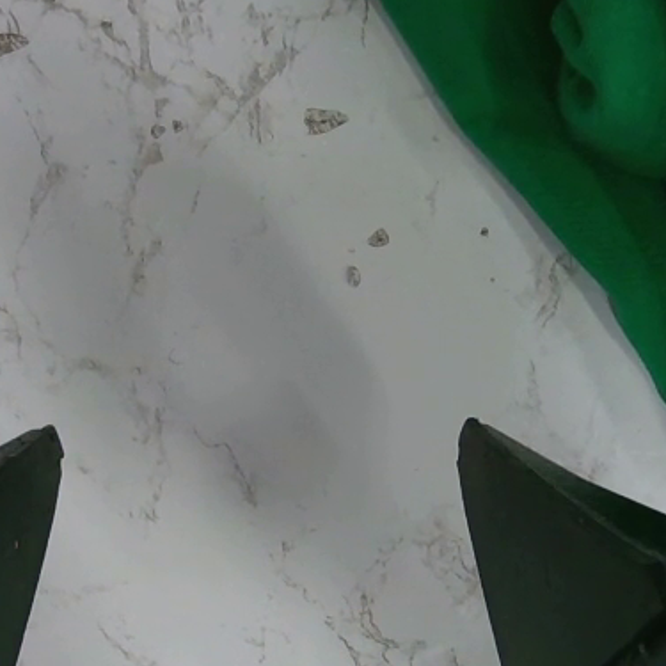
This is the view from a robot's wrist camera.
How far ahead along the tool axis is the green cloth at [631, 70] from the TCP? (Unit: cm)

Approximately 4.5 cm.

Can you confirm the green cloth at [631, 70] lies to the right of the end effector? Return a boolean.

true

